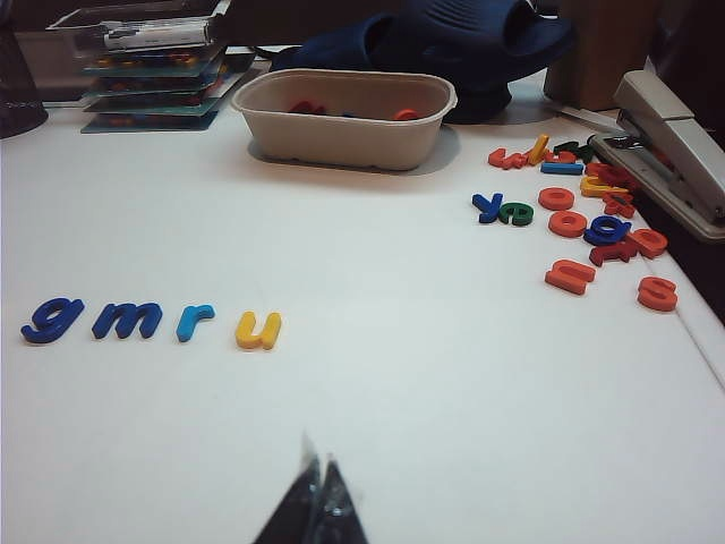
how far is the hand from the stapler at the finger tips 14.5 in.
